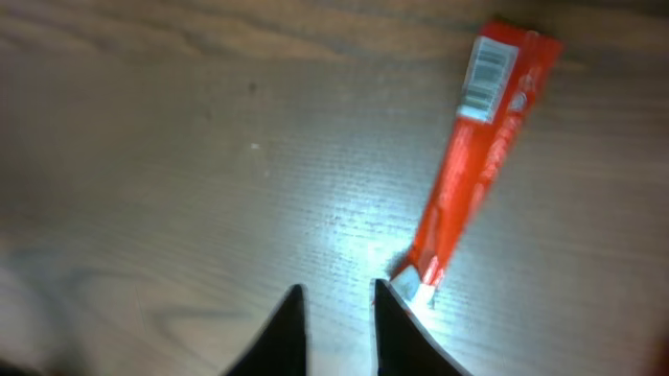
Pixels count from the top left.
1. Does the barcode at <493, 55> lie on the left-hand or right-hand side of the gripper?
I'm going with right.
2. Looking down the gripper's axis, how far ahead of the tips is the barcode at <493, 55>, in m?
About 0.088 m, forward only.
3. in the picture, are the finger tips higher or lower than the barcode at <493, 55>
In the picture, the finger tips appear lower than the barcode at <493, 55>.
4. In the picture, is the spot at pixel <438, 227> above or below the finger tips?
The spot at pixel <438, 227> appears above the finger tips in the picture.
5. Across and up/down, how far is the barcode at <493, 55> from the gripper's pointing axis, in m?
Move the gripper 0.071 m to the right and 0.062 m up.
